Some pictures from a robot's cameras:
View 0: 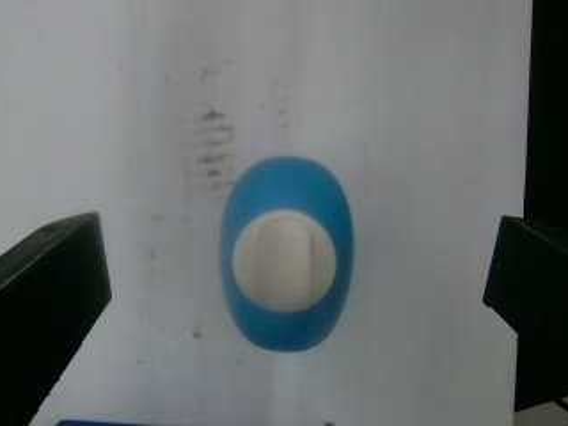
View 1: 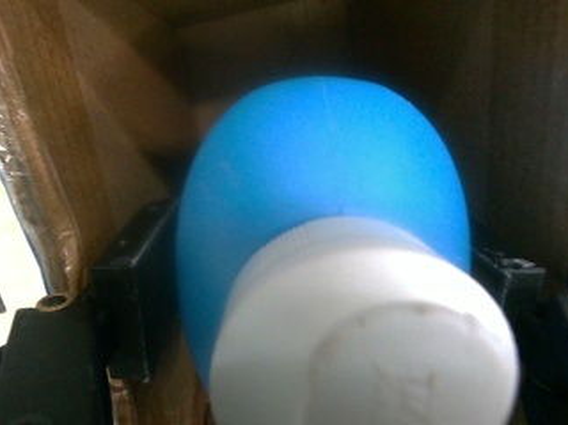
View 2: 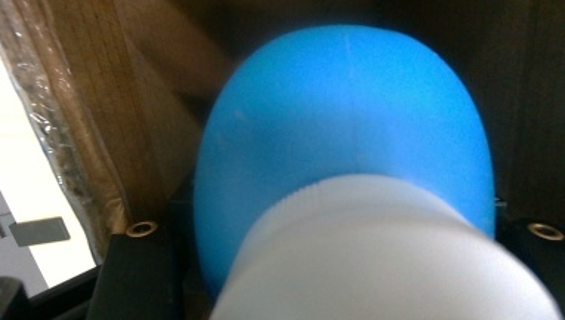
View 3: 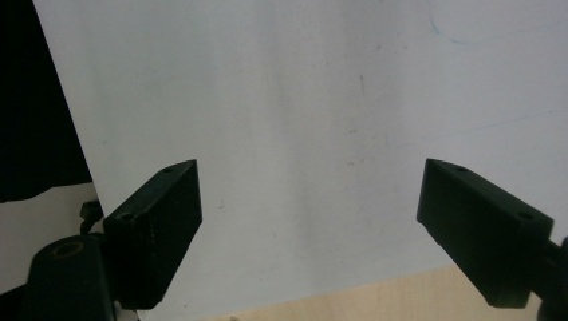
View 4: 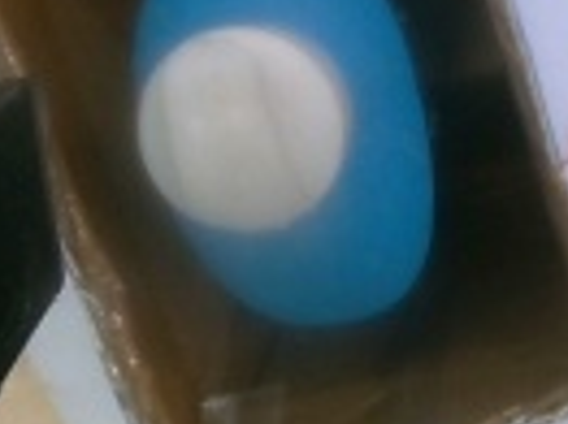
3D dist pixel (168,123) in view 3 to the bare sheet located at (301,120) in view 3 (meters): 0.11
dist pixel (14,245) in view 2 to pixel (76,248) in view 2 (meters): 0.06
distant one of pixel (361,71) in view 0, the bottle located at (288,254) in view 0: pixel (361,71) in view 0
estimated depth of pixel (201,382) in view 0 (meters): 0.32
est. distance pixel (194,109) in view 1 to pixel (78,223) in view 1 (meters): 0.15
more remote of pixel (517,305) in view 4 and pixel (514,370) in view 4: pixel (517,305) in view 4
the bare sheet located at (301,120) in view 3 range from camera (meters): 0.24
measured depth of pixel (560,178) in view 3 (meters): 0.26
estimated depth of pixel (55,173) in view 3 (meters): 0.36
